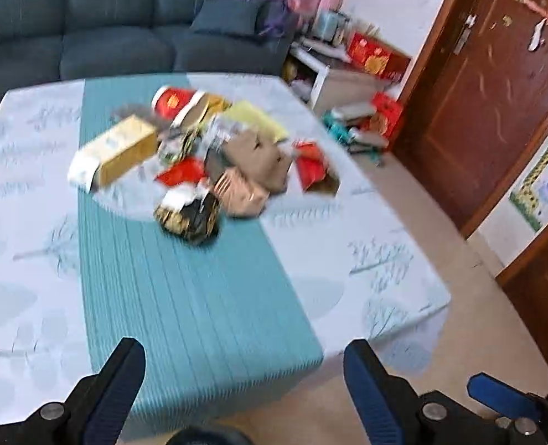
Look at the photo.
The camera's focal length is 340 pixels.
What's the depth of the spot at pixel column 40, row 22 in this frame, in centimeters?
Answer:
149.5 cm
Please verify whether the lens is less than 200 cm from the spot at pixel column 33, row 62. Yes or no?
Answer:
yes
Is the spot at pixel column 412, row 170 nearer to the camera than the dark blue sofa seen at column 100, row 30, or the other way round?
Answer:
the dark blue sofa seen at column 100, row 30
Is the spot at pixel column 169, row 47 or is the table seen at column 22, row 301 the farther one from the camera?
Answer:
the spot at pixel column 169, row 47
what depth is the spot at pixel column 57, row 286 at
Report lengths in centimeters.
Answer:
30.7 cm
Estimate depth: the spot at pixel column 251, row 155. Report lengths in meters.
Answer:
0.459 m
